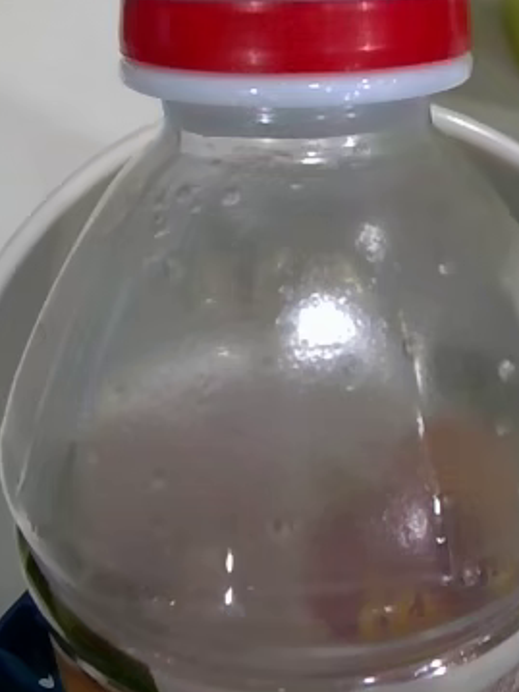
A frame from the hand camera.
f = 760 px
[INFO] point (14, 132) z distance from camera: 38.1 cm.
[INFO] point (514, 31) z-depth: 36.3 cm.
[INFO] depth reading for point (498, 83): 38.4 cm.
